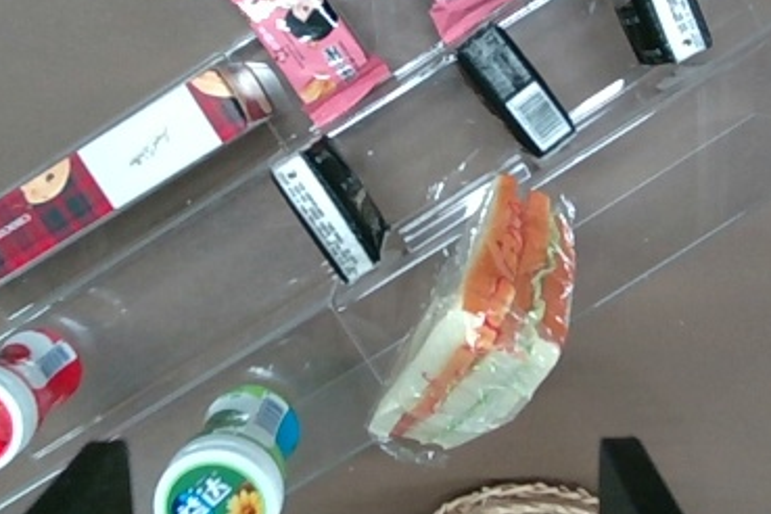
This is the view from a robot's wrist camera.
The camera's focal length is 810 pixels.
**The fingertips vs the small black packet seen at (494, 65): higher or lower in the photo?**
lower

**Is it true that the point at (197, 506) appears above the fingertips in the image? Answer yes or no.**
no

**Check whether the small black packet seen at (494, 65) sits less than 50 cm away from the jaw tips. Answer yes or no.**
yes

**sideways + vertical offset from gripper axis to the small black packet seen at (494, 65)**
4.5 cm to the right and 7.3 cm up

